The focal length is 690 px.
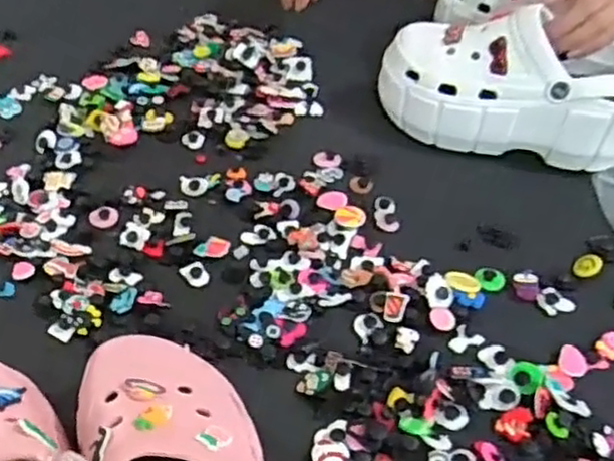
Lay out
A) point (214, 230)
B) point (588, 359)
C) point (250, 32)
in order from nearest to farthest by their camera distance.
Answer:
point (588, 359) → point (214, 230) → point (250, 32)

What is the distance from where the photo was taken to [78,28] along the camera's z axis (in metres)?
0.906

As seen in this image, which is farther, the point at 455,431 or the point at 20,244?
the point at 20,244

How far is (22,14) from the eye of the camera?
0.922 meters

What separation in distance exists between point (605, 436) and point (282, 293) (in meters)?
0.262

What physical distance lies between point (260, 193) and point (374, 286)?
0.508 ft

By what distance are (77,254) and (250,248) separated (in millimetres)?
156

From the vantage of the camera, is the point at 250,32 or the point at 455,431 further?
the point at 250,32

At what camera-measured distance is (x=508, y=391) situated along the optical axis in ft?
1.737

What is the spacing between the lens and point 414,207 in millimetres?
689

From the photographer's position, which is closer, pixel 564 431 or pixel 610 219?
pixel 564 431

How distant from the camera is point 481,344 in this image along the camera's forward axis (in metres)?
0.569

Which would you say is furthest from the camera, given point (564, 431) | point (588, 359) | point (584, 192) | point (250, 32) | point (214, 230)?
point (250, 32)

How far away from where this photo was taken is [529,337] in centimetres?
57.6

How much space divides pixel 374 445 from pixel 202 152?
375 mm

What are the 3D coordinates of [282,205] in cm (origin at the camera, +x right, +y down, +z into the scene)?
(-2.6, -2.1, 66.7)

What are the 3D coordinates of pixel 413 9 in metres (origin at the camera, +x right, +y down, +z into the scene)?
(0.124, -0.265, 0.939)

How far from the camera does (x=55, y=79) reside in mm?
805

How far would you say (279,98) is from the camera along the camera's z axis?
2.615 ft

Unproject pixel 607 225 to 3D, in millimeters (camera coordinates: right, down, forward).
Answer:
(270, 1, 688)

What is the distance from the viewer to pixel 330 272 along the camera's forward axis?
2.010 feet

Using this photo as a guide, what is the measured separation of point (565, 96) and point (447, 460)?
14.83 inches

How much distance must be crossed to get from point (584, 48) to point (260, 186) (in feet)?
1.089
